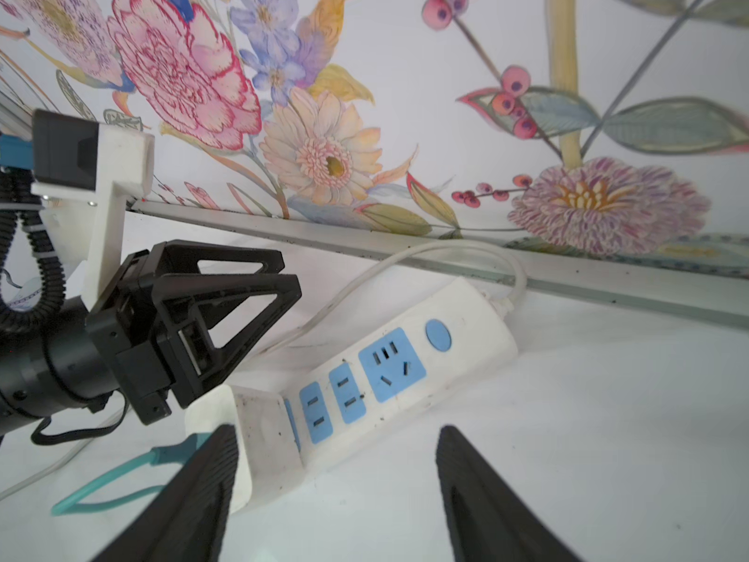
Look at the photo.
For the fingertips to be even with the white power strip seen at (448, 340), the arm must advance 9.0 centimeters.
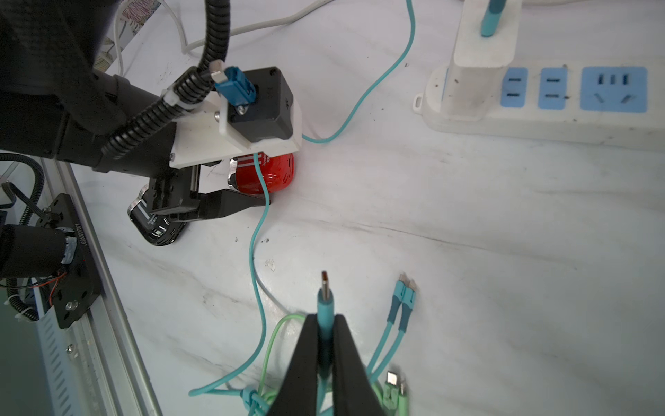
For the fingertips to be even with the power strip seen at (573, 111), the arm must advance 11.3 centimeters.
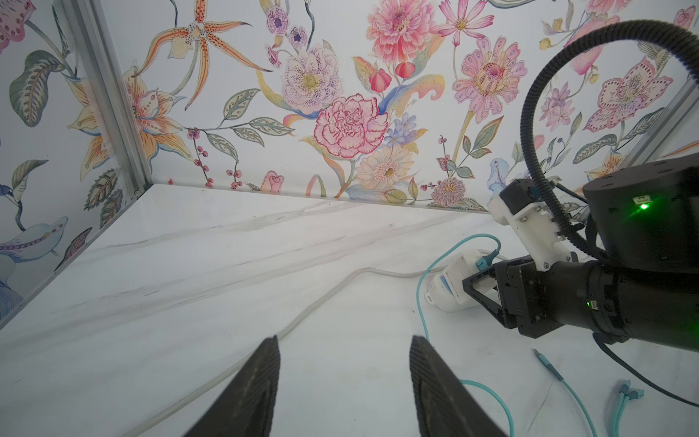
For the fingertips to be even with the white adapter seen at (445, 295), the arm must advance 20.6 centimeters.
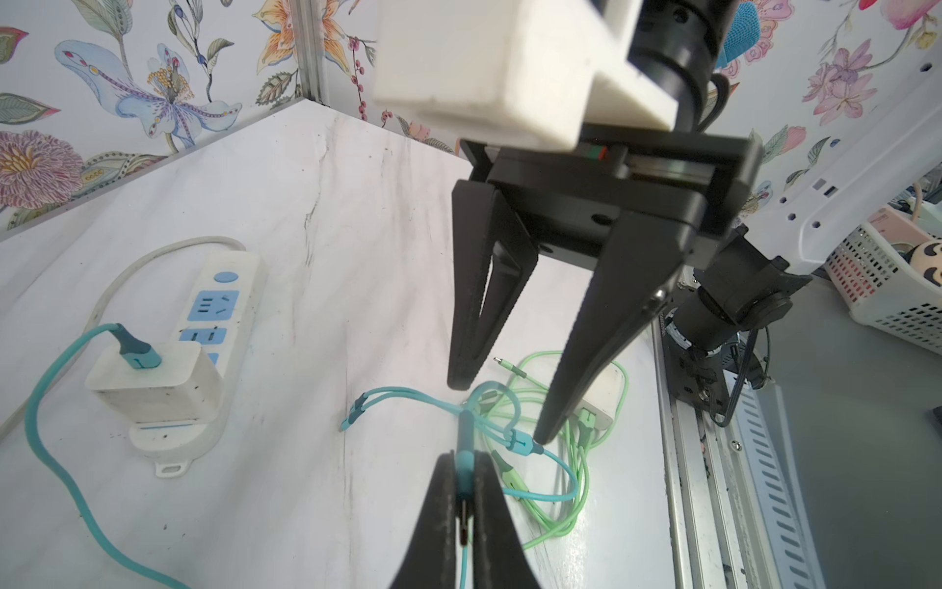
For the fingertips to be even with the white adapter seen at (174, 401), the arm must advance 10.1 centimeters.
